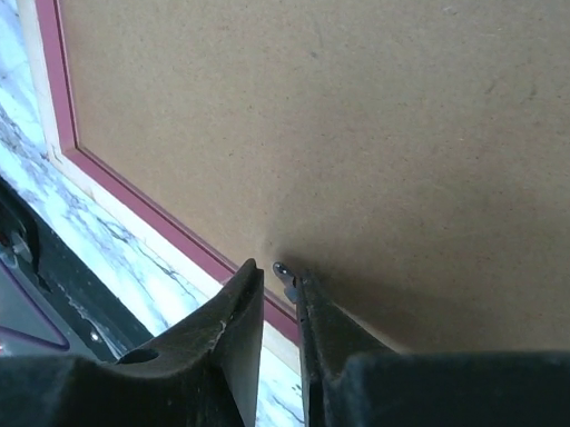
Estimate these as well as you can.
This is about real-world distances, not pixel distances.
Going straight from the spot at column 228, row 175 to the spot at column 285, row 188 covers 2.6 centimetres.
Between the spot at column 408, row 32 and the spot at column 286, row 279, the greater distance from the camera belongs to the spot at column 286, row 279.
Depth comparison of the spot at column 185, row 298 and the spot at column 228, row 175: the farther is the spot at column 185, row 298.
The camera sees the spot at column 305, row 35 at a depth of 11.3 centimetres.
From where the picture was taken, the spot at column 435, row 306 is about 12.4 centimetres away.
Along the camera's viewing axis, the spot at column 285, row 188 is 14.2 centimetres out.
